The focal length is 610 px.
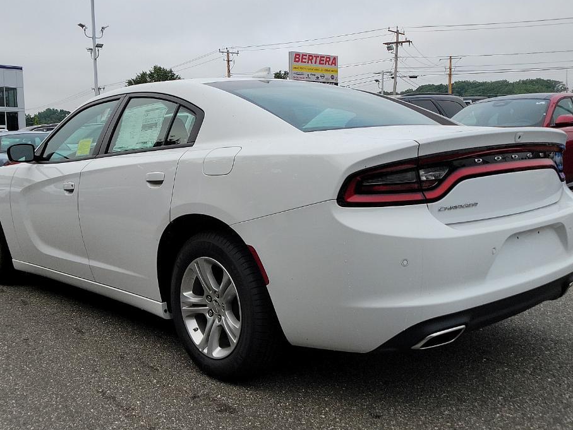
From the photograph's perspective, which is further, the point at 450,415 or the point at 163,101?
the point at 163,101

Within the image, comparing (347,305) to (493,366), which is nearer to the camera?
(347,305)

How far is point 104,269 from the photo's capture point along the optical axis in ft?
11.8

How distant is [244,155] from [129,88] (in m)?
1.50

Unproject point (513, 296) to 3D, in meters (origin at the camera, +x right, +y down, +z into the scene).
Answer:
(0.94, 0.34, 2.54)

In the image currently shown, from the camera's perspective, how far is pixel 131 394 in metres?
2.82

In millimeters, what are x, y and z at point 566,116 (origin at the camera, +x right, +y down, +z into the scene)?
(3593, -1262, 7897)

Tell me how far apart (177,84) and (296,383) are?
1753mm

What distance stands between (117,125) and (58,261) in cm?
105

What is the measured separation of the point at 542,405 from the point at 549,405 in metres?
0.03

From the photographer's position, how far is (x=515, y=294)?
2.55m

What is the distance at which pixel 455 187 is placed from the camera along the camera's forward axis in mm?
2429

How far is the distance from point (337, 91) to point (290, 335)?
1.72 m

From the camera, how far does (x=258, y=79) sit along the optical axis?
12.0 feet

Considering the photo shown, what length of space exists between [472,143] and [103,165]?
2132 millimetres

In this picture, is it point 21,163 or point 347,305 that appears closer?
point 347,305

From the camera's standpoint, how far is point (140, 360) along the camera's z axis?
129 inches

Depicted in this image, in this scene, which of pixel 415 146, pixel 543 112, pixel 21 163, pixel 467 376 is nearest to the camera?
pixel 415 146

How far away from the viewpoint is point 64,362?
10.6 feet

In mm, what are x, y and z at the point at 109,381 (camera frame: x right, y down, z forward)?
(-877, 824, 2981)

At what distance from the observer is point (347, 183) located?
234 cm

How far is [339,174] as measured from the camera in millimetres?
2338

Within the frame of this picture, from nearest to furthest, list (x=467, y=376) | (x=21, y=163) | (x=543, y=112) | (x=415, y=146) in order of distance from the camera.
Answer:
(x=415, y=146)
(x=467, y=376)
(x=21, y=163)
(x=543, y=112)
